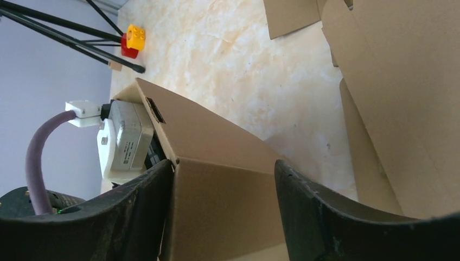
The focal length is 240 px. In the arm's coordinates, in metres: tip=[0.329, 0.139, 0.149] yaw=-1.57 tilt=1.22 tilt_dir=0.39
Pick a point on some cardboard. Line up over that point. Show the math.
Cardboard: at (224, 227)
Going straight down, the gripper lands at: (258, 166)
Offset right in the picture ≈ 0.011 m (measured in the arm's xy plane; from this camera angle, the point appears left of the landing spot)
Offset up in the picture ≈ -0.034 m
Picture right, in the arm's axes = (cos(yaw), sin(yaw)) = (cos(-1.57), sin(-1.57)) = (0.001, -1.000)
Picture up, in the arm's axes = (-sin(yaw), cos(yaw)) = (1.000, 0.001)
Move = offset right × picture right + offset up × picture up = 0.011 × (0.001, -1.000) + (-0.034) × (1.000, 0.001) = (-0.034, -0.011) m
New position = tip + move = (0.329, 0.139) + (-0.034, -0.011) = (0.295, 0.128) m
Length of the move = √((-0.034)² + (-0.011)²) = 0.036 m
Lined up to begin with (within 0.02 m)? 0.036 ≥ 0.02, so no
